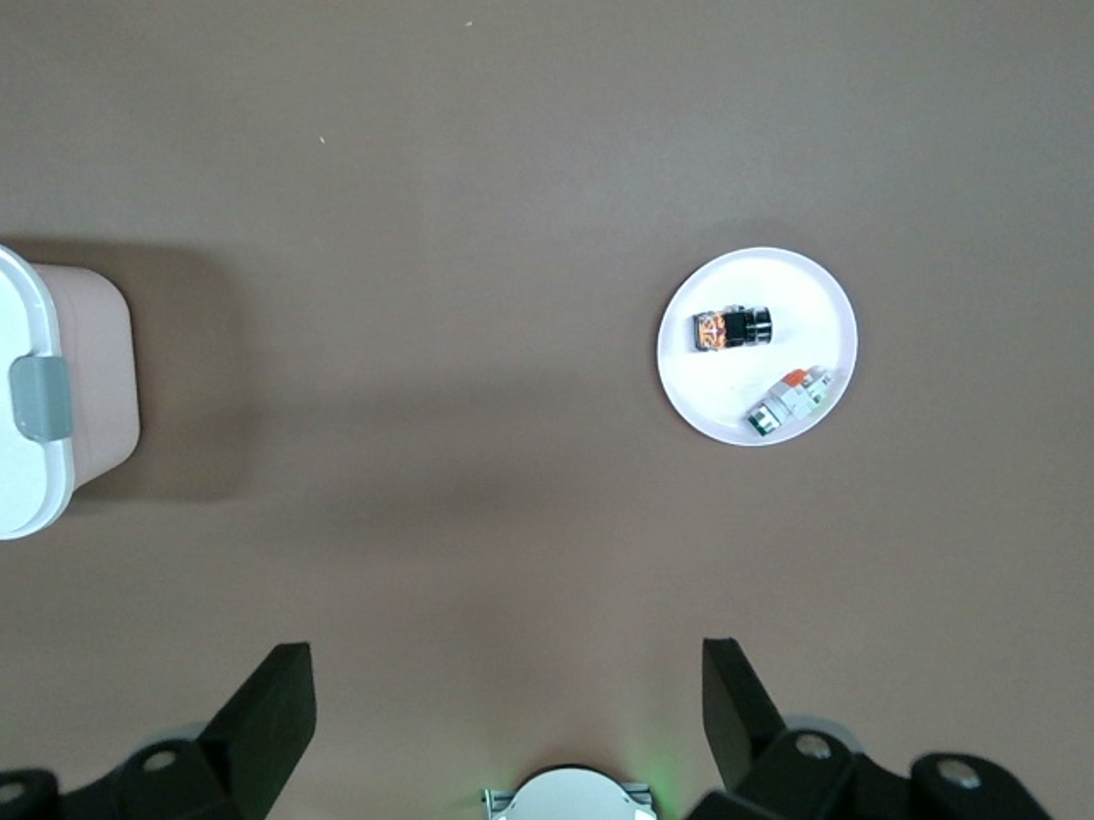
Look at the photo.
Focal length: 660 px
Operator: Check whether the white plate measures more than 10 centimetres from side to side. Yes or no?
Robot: yes
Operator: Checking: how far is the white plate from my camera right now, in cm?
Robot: 63 centimetres
